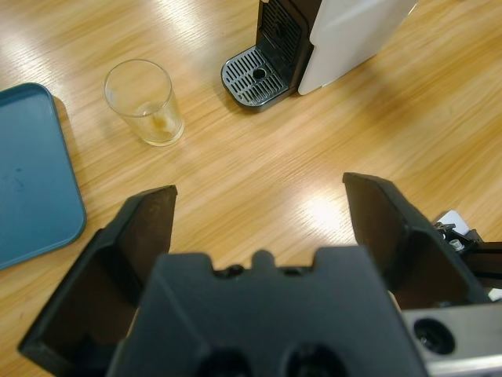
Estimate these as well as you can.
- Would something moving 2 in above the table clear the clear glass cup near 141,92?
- No
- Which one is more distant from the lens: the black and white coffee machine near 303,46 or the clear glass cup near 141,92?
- The clear glass cup lies farther out.
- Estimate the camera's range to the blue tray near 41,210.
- The camera is 11.6 in from the blue tray near 41,210.
